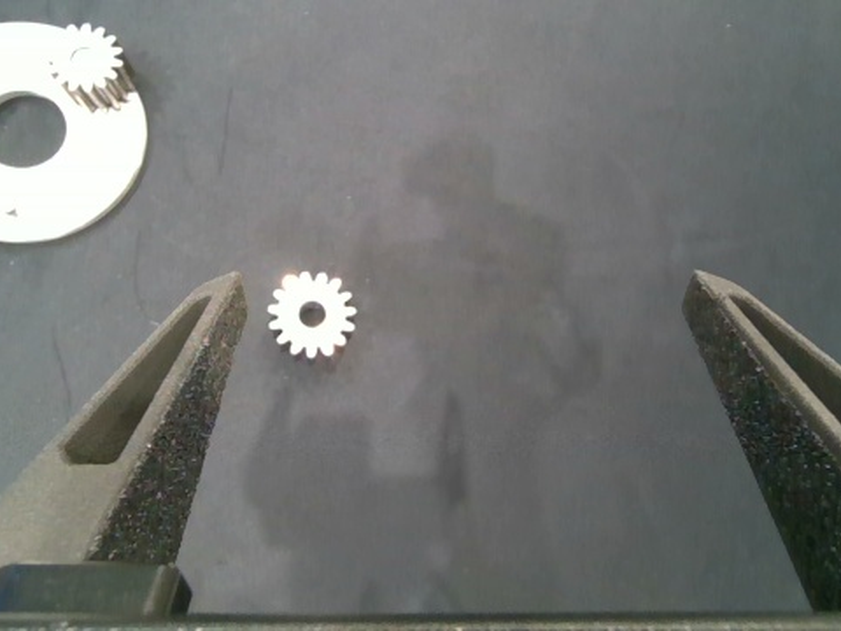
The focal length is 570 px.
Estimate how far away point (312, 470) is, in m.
0.34
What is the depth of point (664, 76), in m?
0.41
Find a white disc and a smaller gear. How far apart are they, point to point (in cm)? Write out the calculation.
White disc: pixel (16, 204), depth ~ 33.0 cm
Smaller gear: pixel (309, 295), depth ~ 32.5 cm
Offset across the image ~ 18.0 cm
Depth offset = 33.0 - 32.5 = 0.5 cm
Straight-line distance = sqrt(offset across the image**2 + depth offset**2) = sqrt(18.0**2 + 0.5**2) = 18.0 cm
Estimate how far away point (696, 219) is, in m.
0.40
